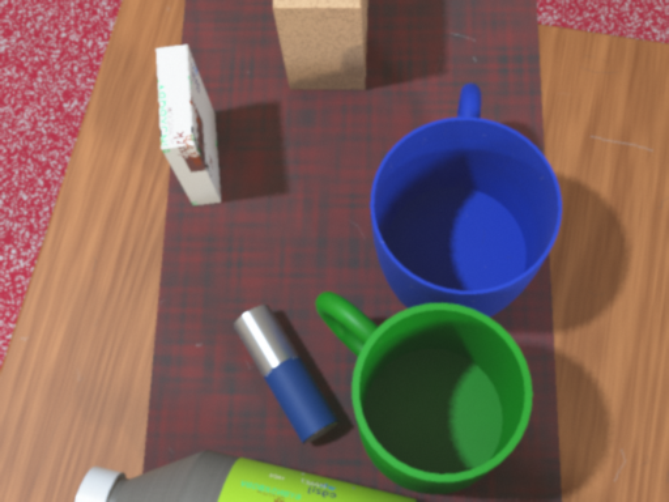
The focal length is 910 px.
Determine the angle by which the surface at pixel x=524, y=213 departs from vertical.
6°.
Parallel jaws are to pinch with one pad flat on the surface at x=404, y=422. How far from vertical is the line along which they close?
0°.
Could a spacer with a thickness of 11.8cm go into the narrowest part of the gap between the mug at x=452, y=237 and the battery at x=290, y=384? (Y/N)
N.
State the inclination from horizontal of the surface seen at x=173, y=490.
40°.
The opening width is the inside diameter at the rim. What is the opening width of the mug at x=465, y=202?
8.2cm.
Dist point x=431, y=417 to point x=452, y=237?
9.5cm.
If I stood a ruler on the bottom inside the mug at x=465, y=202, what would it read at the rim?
7.2cm.
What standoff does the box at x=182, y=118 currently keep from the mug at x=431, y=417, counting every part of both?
8.9cm.
